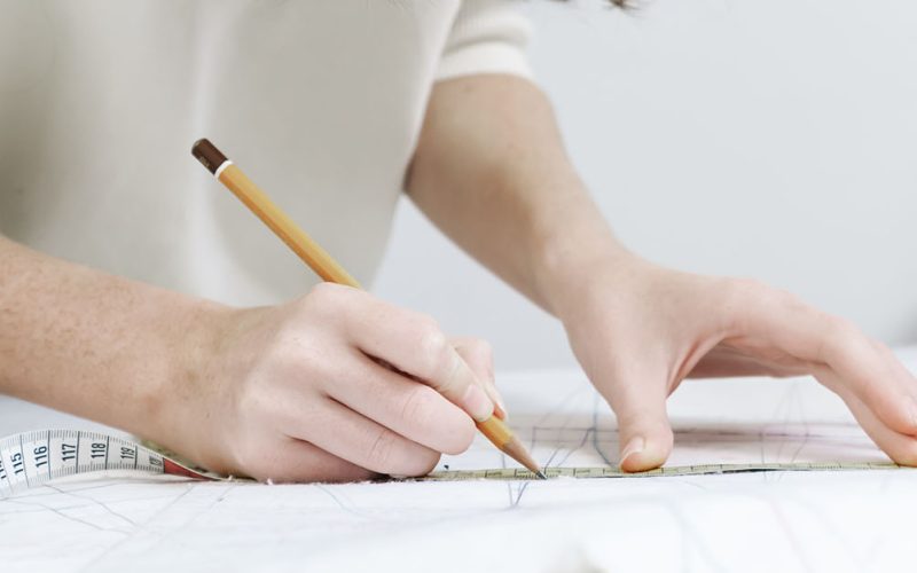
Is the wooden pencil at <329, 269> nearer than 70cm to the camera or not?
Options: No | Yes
Yes
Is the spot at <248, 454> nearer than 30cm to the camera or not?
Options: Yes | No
No
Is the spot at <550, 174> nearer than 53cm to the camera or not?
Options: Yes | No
No
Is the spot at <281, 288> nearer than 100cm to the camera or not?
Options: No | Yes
Yes
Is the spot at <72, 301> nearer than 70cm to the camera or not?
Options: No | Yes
Yes
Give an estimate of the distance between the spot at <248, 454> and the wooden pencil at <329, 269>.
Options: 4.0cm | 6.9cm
6.9cm
